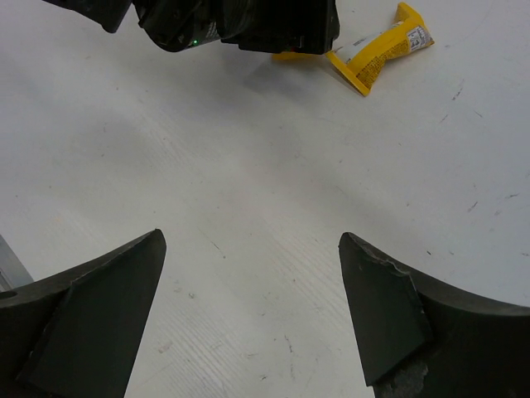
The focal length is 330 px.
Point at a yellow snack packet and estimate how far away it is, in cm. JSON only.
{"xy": [359, 60], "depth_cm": 36.2}
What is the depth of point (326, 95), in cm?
37.6
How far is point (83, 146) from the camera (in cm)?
37.0
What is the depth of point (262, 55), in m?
0.40
